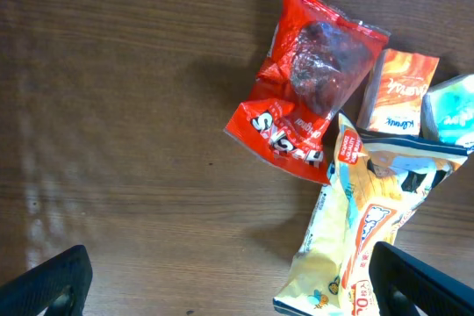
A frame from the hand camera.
(1) To center the gripper's aim on the orange packet at 402,73, which vertical direction in the camera picture? Tell me briefly.
Solution: Should be up.
(2) Specify the displacement of the fingertips to the red snack packet at 326,48, resolved along the gripper's left-right, up-down and forward-back axes. Report lengths in millimeters. Tell me briefly.
Solution: Move 80mm to the right, 50mm up and 187mm forward.
(3) Should the TCP slide left or right to align with the orange packet at 402,73? Tell me briefly.
Solution: For the orange packet at 402,73, it's right.
(4) How far do the fingertips need to slide left or right to match up with the translucent teal packet at 455,112? Report lengths in millimeters. Tell me briefly.
Solution: 211mm to the right, more or less.
